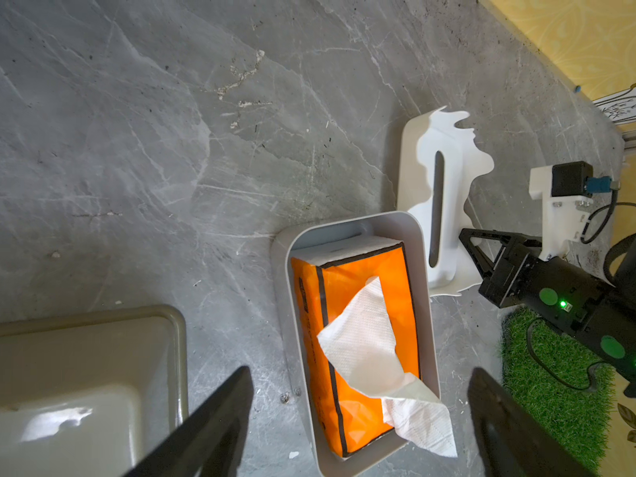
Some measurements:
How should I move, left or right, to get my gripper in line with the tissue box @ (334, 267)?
Should be left.
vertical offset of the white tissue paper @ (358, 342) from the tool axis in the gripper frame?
It's 0.06 m down.
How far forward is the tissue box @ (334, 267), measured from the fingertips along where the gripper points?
About 0.11 m.
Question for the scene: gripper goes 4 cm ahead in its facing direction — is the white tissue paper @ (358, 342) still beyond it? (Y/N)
Y
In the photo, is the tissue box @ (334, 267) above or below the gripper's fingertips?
In the photo, the tissue box @ (334, 267) is above the gripper's fingertips.
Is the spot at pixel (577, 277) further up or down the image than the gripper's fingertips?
The spot at pixel (577, 277) is further up in the image.
